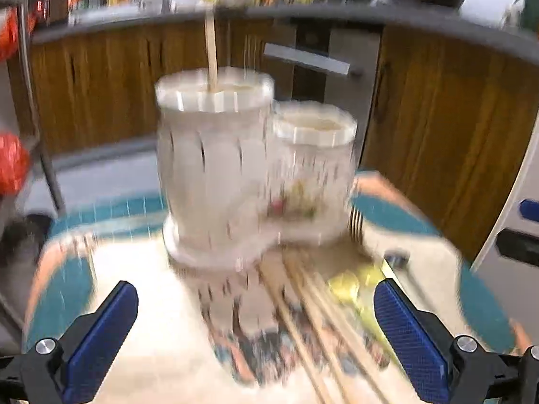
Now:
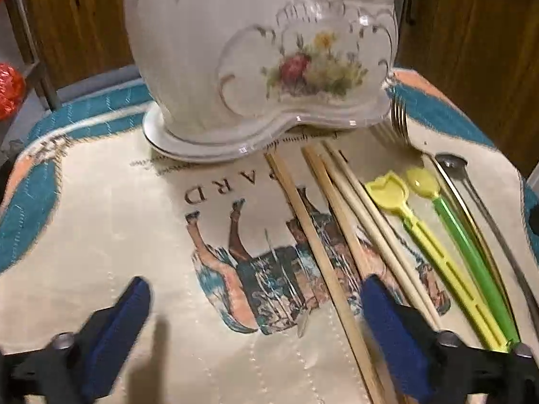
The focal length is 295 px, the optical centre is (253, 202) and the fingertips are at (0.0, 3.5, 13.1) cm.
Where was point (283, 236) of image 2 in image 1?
[269, 321]
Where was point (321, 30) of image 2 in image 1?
[297, 179]
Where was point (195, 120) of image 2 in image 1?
[207, 241]
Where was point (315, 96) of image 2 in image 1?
[292, 222]
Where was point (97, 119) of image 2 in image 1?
[119, 224]
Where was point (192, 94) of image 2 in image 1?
[207, 226]
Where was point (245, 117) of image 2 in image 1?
[242, 239]
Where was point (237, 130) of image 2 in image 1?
[237, 247]
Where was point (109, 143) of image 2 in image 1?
[132, 246]
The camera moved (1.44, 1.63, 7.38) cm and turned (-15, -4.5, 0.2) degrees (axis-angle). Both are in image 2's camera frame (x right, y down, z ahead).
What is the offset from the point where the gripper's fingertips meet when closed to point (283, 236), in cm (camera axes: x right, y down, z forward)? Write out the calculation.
Match in image 1: (269, 321)
Lens distortion: small
With the camera's turn undone = (269, 321) rotated by (15, 4.5, -0.2) degrees = (291, 238)
Parallax in x = 291 - 283 = 8 px, too small to triangulate
Depth: about 15.3 cm
Right of the camera = (x - centre x) * depth / focal length = (283 - 253) * 15.3 / 295 = 1.6 cm
Down from the camera = (y - centre y) * depth / focal length = (236 - 202) * 15.3 / 295 = 1.8 cm
Offset = (right, down, depth) - fingertips = (1.6, 1.8, 15.3) - (0.0, 3.5, 13.1) = (1.6, -1.7, 2.2) cm
Between the fingers? no
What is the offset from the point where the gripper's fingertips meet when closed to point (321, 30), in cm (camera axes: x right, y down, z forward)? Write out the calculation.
Match in image 1: (297, 179)
Lens distortion: too large to triangulate
Depth: about 13.6 cm
Right of the camera: about 3.7 cm
Down from the camera: about -9.2 cm
Offset = (right, down, depth) - fingertips = (3.7, -9.2, 13.6) - (0.0, 3.5, 13.1) = (3.7, -12.7, 0.5) cm
Between the fingers? no
